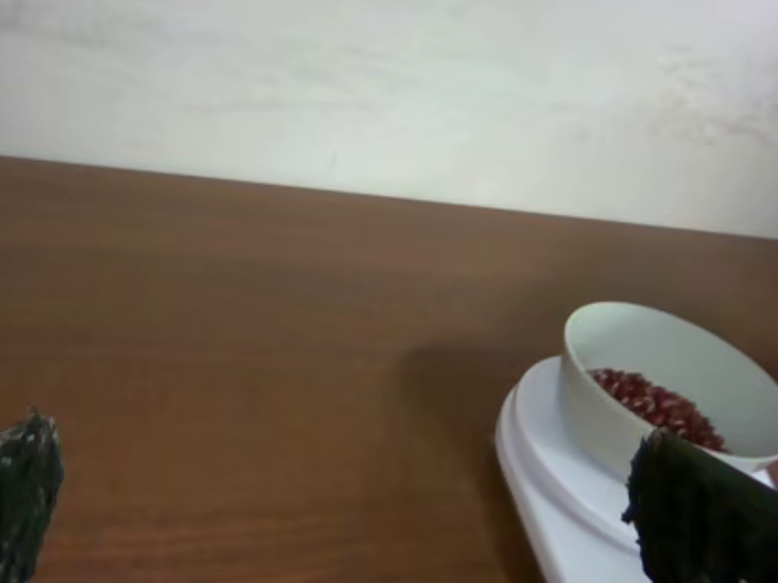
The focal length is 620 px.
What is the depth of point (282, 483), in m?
0.316
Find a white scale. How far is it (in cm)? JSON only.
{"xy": [571, 499], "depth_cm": 30.1}
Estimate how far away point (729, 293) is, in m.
0.626
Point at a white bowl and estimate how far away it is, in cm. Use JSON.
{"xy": [625, 336], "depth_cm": 37.9}
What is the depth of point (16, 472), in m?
0.083
